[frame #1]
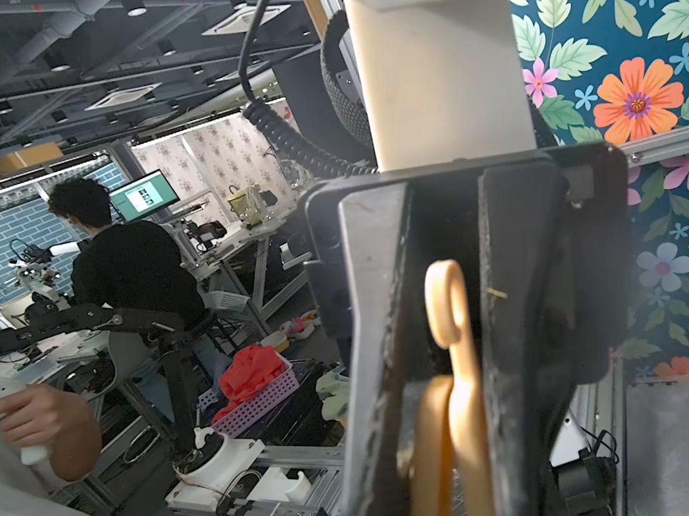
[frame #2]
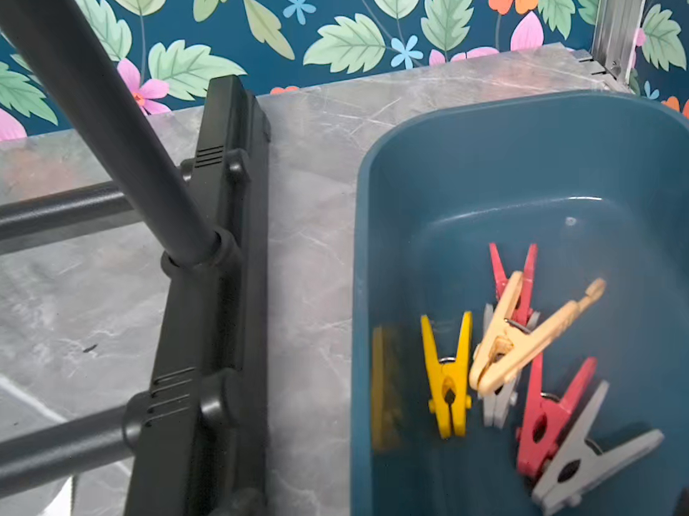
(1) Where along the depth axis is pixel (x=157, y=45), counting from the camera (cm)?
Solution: 41.7 cm
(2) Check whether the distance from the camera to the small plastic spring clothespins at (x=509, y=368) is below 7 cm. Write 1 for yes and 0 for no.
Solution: 0
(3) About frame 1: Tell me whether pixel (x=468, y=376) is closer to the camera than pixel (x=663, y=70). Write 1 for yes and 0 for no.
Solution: 1
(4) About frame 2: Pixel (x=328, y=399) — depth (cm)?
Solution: 20.4 cm
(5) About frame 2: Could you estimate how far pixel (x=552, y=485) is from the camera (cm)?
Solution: 14.4 cm
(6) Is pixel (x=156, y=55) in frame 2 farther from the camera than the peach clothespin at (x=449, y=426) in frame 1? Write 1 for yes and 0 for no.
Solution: 1
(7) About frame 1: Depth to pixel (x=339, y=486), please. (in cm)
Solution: 85.1 cm
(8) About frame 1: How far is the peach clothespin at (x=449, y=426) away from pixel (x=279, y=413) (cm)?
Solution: 158.5 cm
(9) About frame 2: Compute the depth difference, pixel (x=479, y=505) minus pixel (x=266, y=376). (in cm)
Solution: -6.9 cm
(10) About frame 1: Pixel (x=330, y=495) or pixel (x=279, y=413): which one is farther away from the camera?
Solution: Pixel (x=279, y=413)
